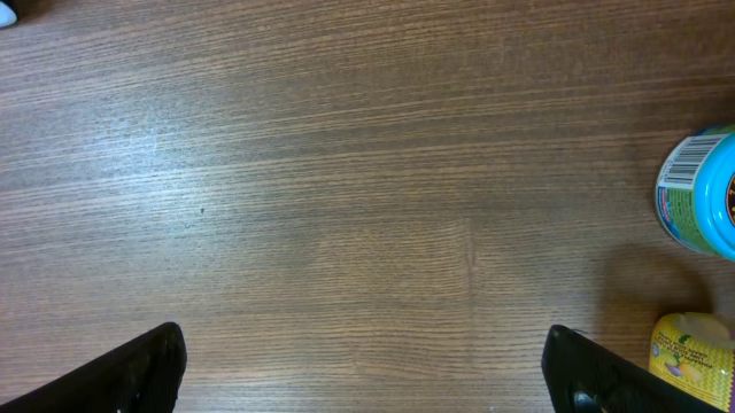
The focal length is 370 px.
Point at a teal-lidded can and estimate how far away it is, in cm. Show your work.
Pixel: (695, 184)
Endpoints: (695, 135), (695, 249)
Size in pixels = 249 - 135 = 114 px
Real size ≈ 6.0 cm
Depth = focal length · real size / size in pixels = 370 · 6.0 / 114 = 19.5 cm
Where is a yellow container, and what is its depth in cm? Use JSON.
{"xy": [693, 344], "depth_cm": 17.9}
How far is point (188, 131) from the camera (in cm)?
23.7
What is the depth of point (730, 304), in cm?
21.2
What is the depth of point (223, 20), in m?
0.226
